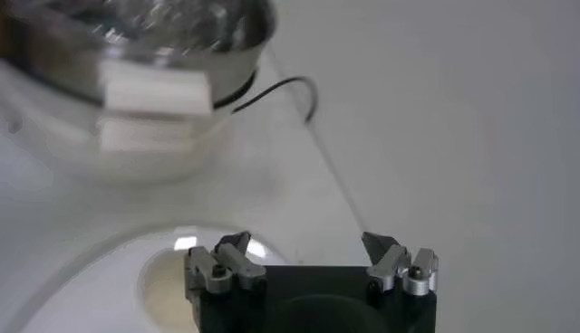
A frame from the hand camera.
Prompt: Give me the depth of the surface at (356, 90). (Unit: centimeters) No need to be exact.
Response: 52 cm

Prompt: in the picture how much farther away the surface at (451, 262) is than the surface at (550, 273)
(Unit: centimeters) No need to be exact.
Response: 9 cm

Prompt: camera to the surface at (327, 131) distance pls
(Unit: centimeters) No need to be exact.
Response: 59 cm

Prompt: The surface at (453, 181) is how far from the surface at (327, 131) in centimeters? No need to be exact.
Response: 26 cm

